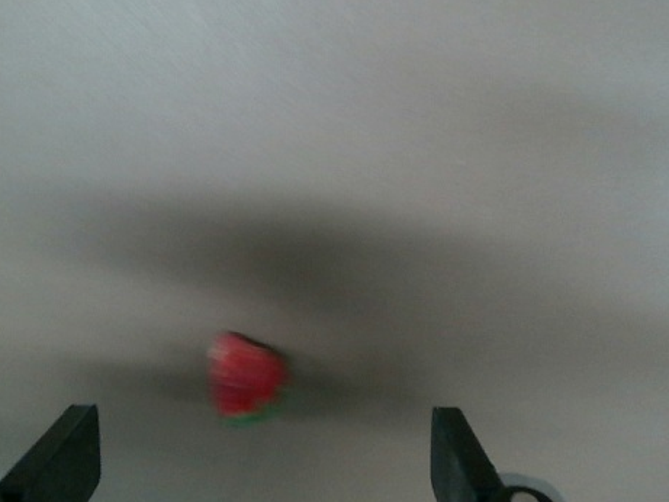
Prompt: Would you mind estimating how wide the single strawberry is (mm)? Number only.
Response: 36

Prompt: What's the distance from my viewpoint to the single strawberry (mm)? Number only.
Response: 236

